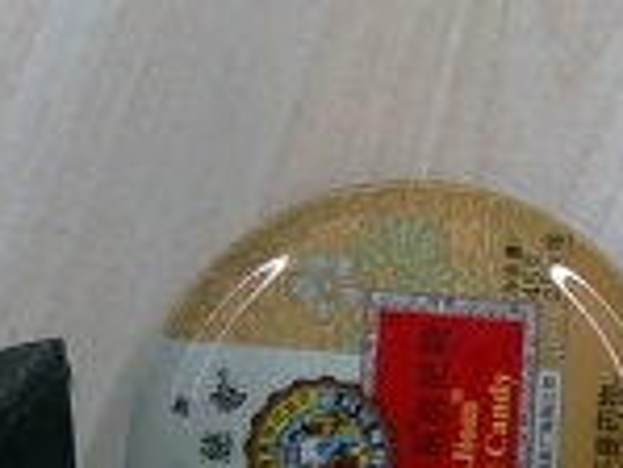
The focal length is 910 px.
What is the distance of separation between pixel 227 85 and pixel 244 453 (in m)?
0.06

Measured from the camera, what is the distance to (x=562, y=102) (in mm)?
141

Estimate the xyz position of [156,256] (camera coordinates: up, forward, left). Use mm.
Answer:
(-4, 137, 23)

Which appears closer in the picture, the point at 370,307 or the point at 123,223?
the point at 370,307

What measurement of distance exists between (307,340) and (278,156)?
3.9 centimetres

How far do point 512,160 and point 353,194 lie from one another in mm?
37

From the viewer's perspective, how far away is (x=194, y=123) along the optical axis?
141mm

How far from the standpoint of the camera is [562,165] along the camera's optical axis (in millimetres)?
139

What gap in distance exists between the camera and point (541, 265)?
111 mm

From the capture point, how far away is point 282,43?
0.472 feet

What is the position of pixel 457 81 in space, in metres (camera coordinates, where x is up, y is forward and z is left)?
(0.023, 0.142, -0.023)

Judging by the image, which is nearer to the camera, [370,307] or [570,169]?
[370,307]

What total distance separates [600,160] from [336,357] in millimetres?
57

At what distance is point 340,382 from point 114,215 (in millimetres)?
49

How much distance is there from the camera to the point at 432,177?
139 mm

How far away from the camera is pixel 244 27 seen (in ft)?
0.47

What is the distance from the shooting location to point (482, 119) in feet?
0.46

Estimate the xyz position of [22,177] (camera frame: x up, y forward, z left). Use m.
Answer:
(0.008, 0.140, 0.043)

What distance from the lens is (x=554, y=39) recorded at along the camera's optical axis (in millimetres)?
143
